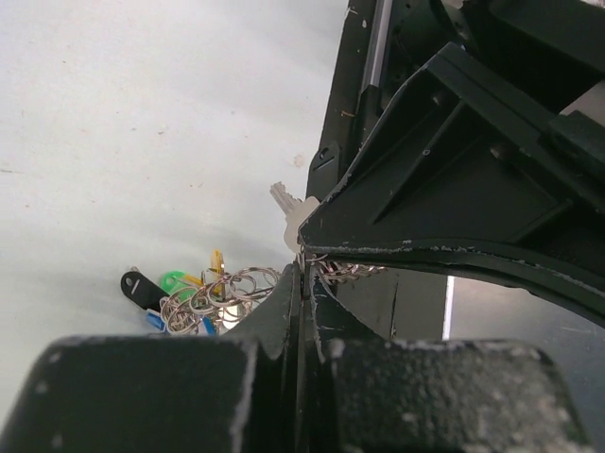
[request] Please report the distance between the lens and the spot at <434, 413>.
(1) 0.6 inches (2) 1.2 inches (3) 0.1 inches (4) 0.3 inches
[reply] (2)
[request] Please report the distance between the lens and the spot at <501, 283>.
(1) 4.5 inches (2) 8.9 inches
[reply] (1)
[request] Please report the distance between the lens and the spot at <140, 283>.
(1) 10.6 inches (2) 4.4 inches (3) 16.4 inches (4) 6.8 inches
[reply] (1)
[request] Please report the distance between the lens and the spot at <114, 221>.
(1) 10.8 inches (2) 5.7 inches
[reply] (1)
